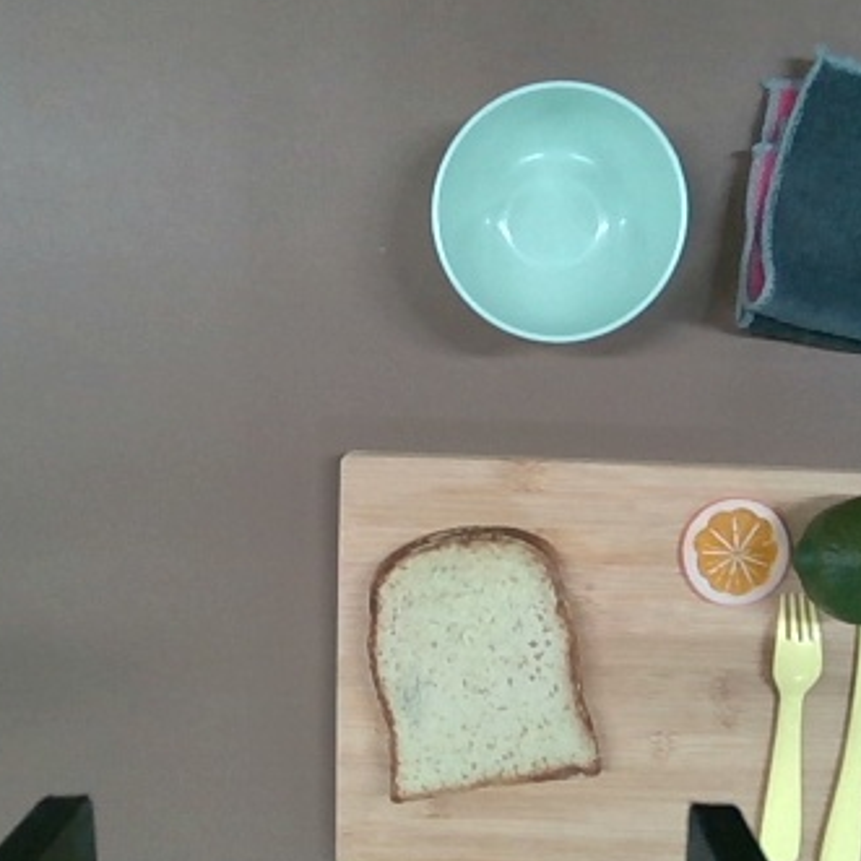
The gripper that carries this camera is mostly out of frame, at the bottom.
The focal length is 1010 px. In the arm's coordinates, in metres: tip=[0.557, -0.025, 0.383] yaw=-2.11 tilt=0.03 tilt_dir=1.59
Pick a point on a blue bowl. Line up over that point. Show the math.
Blue bowl: at (560, 183)
Going straight down, the gripper lands at: (456, 481)
Error right in the picture ≈ 0.055 m
Error up in the picture ≈ 0.154 m
Picture right, in the arm's axes = (cos(yaw), sin(yaw)) = (cos(-2.11), sin(-2.11)) = (-0.513, -0.858)
Picture up, in the arm's axes = (-sin(yaw), cos(yaw)) = (0.858, -0.513)
Move = error right × picture right + error up × picture up = 0.055 × (-0.513, -0.858) + 0.154 × (0.858, -0.513) = (0.104, -0.126) m
Target = tip + move = (0.557, -0.025) + (0.104, -0.126) = (0.661, -0.151) m
Distance to move = √(0.104² + (-0.126)²) = 0.163 m
Already lined up (within 0.02 m)? 0.163 ≥ 0.02, so no
